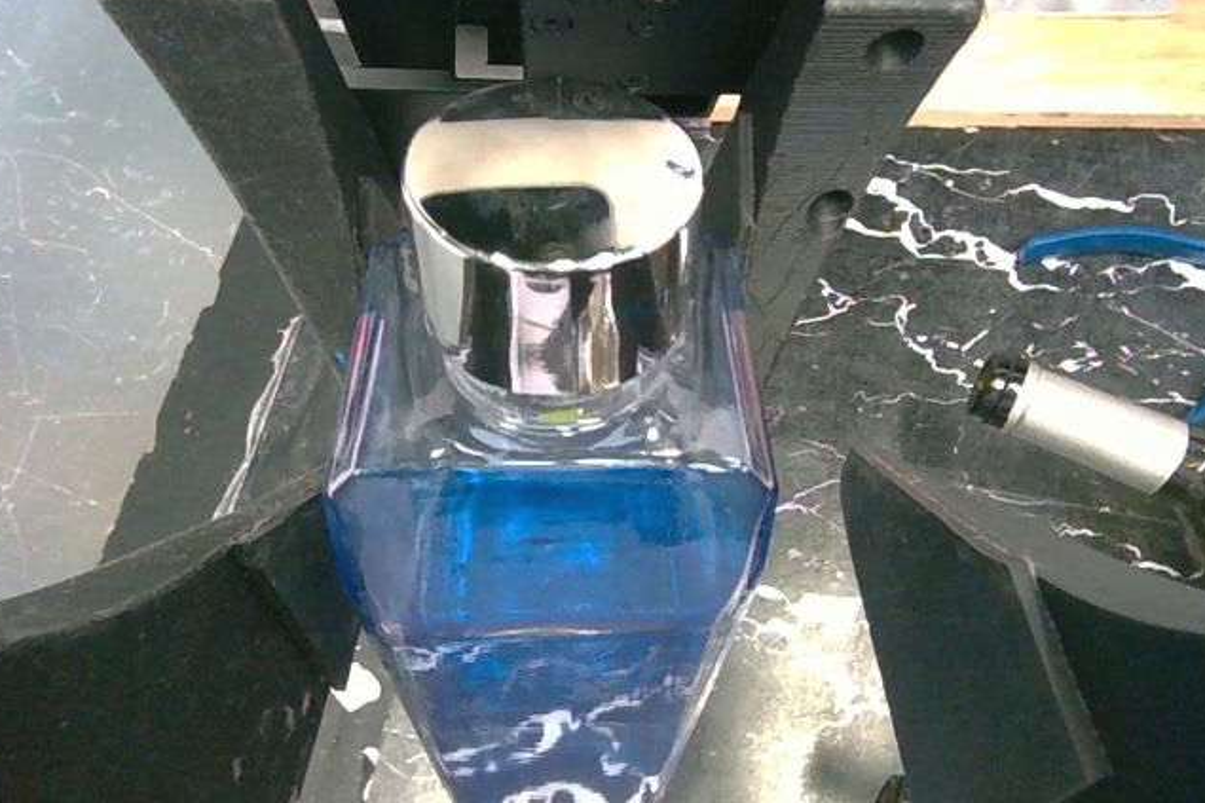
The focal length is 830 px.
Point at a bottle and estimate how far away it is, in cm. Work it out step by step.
Position in the image: (549, 507)
Edges: (344, 411), (774, 485)
Apparent span = sqrt((774 - 344)**2 + (485 - 411)**2) = 436 px
Real span ~ 5.4 cm
Depth = focal length * real span / apparent span = 830 * 5.4 / 436 = 10.3 cm
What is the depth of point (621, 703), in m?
0.13
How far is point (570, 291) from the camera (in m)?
0.09
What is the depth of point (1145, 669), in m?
0.06
